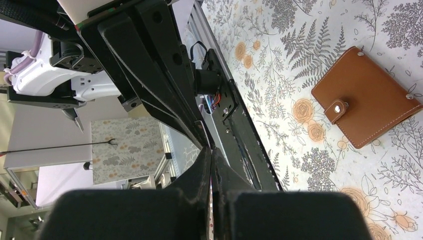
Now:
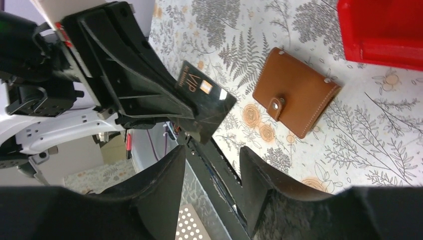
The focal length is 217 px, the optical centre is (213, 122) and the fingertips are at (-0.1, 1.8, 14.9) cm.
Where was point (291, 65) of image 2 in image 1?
[368, 69]
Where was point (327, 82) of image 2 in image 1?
[409, 98]
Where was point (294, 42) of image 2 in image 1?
[378, 45]
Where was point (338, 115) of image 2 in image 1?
[409, 135]
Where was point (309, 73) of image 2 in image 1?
[388, 84]
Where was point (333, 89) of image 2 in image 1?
[415, 108]
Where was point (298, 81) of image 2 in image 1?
[372, 89]
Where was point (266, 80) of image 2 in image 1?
[333, 79]
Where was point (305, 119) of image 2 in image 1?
[368, 130]
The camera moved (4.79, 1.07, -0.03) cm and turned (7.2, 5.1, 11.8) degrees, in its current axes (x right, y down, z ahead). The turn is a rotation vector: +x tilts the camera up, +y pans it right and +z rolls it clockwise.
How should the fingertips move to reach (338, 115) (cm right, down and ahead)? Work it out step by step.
Match in image 1: (409, 135)
Lens distortion: small
With the camera's turn undone = (409, 135) rotated by (-7.2, -5.1, -11.8) degrees = (379, 125)
Parallax in x = 379 - 338 = 41 px
Pixels from centre = 379 - 213 = 166 px
Depth = (focal length * move right - pixels from centre * move ahead) / parallax = (217 * 4.79 - 166 * (-0.03)) / 41 = (1039.43 - (-4.98)) / 41 = 1044.41 / 41 = 25.5 cm
Right of the camera ~ 15.0 cm
Down from the camera ~ -0.9 cm
Offset = (right, down, depth) - fingertips = (15.0, -0.9, 25.5) - (-0.1, 1.8, 14.9) = (15.1, -2.7, 10.6) cm
Is that point where the fingertips would close? no
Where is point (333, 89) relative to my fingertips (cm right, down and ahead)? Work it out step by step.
Match in image 1: (415, 108)
Lens distortion: small
With the camera's turn undone = (415, 108) rotated by (-7.2, -5.1, -11.8) degrees = (376, 99)
Parallax in x = 376 - 333 = 43 px
Pixels from centre = 376 - 213 = 163 px
Depth = (focal length * move right - pixels from centre * move ahead) / parallax = (217 * 4.79 - 163 * (-0.03)) / 43 = (1039.43 - (-4.89)) / 43 = 1044.32 / 43 = 24.3 cm
Right of the camera ~ 13.6 cm
Down from the camera ~ -3.8 cm
Offset = (right, down, depth) - fingertips = (13.6, -3.8, 24.3) - (-0.1, 1.8, 14.9) = (13.7, -5.6, 9.4) cm
Is that point where the fingertips would close? no
